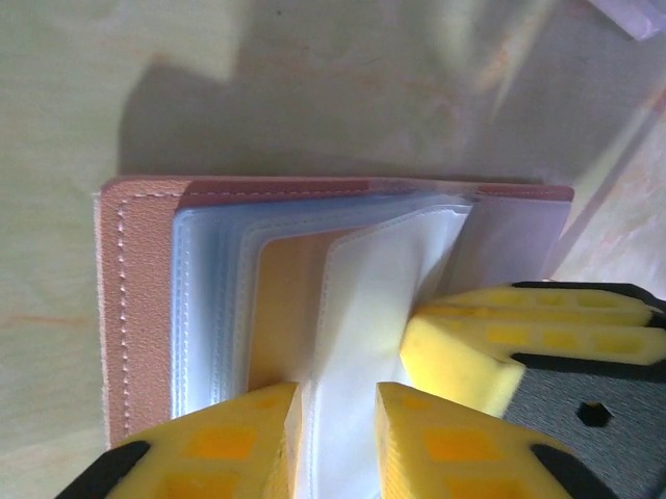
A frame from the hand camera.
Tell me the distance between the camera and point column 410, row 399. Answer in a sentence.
It's roughly 3.2 inches from the lens.

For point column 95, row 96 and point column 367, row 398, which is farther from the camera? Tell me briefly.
Point column 367, row 398, I'd say.

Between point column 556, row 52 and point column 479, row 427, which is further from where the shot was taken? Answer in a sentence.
The more distant is point column 556, row 52.

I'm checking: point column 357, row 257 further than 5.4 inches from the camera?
No

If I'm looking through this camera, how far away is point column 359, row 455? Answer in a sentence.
It's roughly 5.0 inches from the lens.

